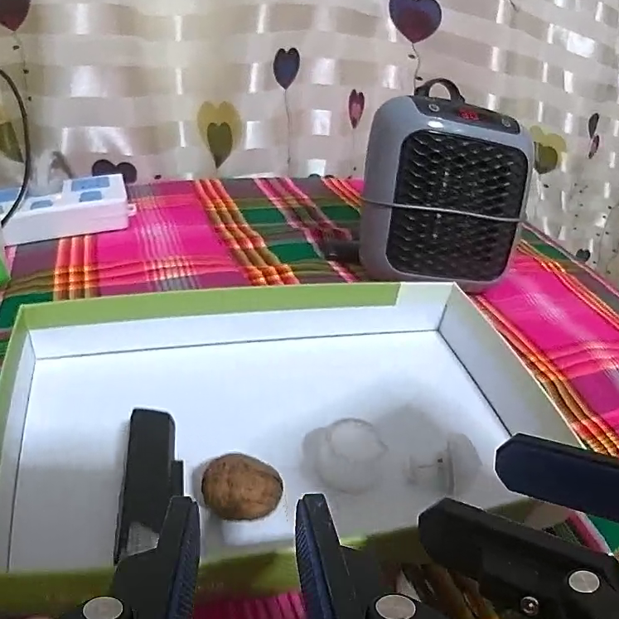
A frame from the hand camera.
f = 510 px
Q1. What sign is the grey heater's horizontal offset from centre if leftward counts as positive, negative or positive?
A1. negative

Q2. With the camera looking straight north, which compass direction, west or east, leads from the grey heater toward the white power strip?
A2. west

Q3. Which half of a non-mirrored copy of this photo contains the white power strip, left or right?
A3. left

